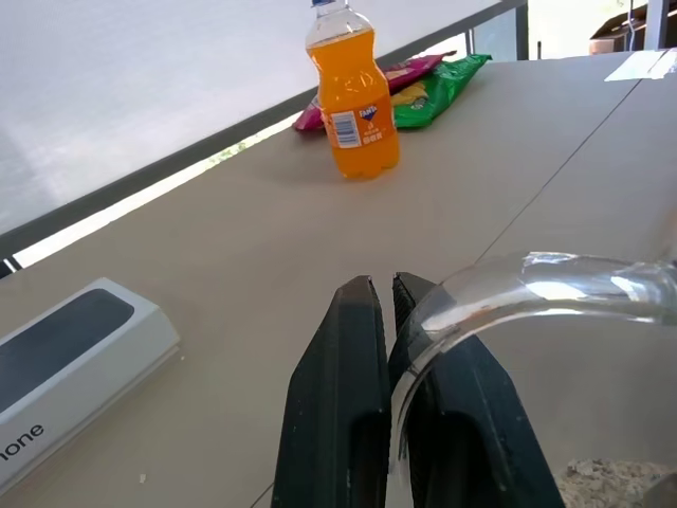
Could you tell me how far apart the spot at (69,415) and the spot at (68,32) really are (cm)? 53.2 cm
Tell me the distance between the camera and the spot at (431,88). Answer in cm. 49.9 cm
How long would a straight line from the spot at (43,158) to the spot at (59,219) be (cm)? 8.2 cm
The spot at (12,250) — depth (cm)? 53.1 cm
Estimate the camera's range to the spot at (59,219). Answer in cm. 56.2 cm
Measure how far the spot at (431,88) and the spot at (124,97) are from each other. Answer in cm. 42.9 cm
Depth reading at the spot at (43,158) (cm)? 54.4 cm
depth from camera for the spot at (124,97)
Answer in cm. 59.2 cm
